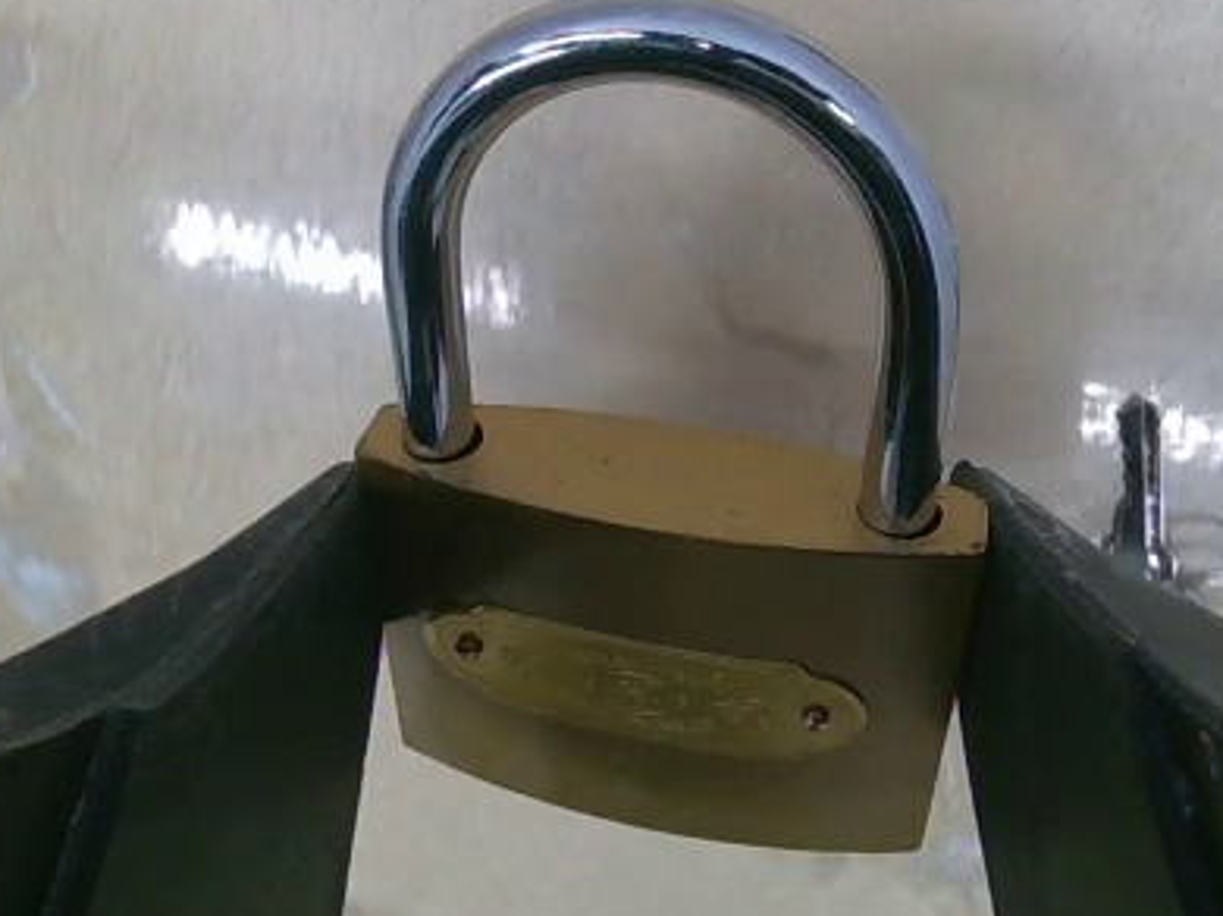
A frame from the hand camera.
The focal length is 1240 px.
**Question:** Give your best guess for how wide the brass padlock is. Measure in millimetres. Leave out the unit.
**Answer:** 53

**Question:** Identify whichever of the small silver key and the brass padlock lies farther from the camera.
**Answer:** small silver key

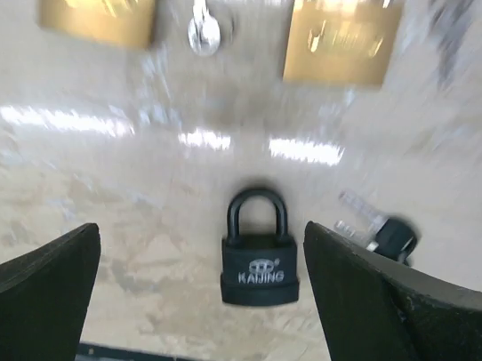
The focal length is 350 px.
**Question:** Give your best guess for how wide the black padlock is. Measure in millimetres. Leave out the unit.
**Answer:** 51

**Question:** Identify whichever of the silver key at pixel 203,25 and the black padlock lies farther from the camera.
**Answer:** black padlock

